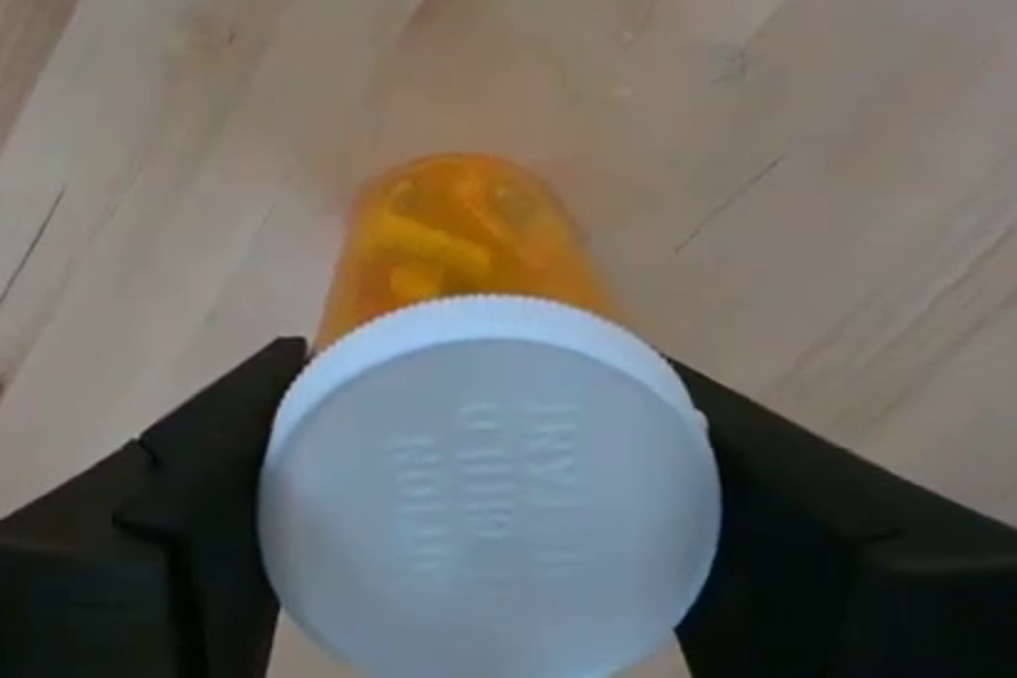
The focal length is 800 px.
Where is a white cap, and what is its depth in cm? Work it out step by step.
Location: (496, 501)
Opposite edges: (261, 491), (718, 491)
Apparent span = 718 - 261 = 457 px
Actual span ≈ 4.2 cm
Depth = focal length * actual span / apparent span = 800 * 4.2 / 457 = 7.4 cm
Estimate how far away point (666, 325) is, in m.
0.138
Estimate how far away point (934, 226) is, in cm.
12.9
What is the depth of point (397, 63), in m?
0.123
